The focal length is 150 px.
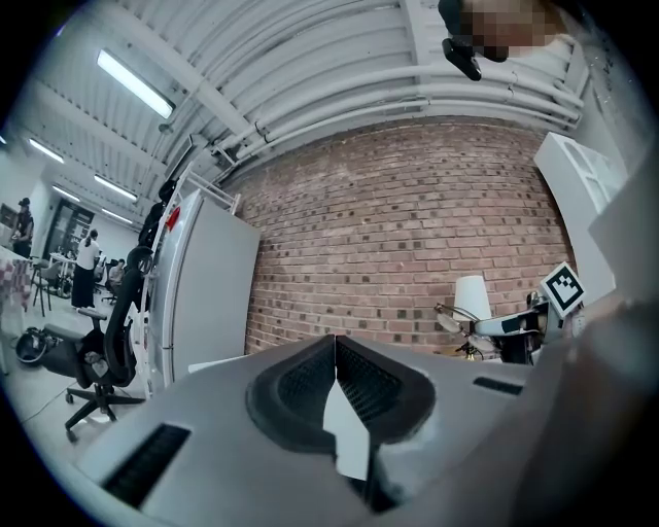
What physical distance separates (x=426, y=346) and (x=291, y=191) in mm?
1386

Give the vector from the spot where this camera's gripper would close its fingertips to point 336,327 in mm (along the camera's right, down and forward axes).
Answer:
(20, 299, 681)

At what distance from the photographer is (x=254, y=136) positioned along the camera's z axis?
1.267 m

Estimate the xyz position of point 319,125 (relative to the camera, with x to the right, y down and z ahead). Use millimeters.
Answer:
(-98, -1208, 1102)

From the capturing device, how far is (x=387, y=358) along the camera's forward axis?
7.0 centimetres

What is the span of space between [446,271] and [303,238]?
2.828 feet

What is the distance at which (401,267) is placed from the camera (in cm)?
74.8

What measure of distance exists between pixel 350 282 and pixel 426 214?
0.568 metres

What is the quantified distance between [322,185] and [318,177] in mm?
111

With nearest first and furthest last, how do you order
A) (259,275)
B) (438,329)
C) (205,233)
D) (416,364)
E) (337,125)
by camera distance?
1. (416,364)
2. (438,329)
3. (205,233)
4. (259,275)
5. (337,125)

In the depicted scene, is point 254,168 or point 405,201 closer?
point 405,201

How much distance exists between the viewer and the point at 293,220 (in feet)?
3.630

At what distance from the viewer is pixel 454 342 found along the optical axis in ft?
1.824

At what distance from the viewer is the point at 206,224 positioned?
0.716 meters

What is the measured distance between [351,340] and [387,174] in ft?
3.592

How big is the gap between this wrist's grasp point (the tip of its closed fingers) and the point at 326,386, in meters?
0.039

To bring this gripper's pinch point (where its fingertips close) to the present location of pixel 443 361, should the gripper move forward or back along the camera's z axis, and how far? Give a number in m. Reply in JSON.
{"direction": "back", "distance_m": 0.051}

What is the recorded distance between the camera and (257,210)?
132.8 centimetres

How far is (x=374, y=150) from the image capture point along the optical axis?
3.315 feet

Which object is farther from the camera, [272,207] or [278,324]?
[272,207]

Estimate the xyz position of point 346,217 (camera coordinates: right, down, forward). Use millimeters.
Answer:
(97, -277, 944)

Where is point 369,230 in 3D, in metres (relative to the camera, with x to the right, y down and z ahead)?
(0.219, -0.184, 0.865)

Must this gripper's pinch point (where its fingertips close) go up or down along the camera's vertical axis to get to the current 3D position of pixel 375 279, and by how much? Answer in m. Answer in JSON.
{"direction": "down", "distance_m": 0.037}

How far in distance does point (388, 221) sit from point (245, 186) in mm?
1655

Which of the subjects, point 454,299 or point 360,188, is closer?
point 454,299

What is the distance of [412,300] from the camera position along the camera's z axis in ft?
2.253

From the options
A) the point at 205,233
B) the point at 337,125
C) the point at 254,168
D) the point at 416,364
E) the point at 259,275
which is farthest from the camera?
the point at 254,168
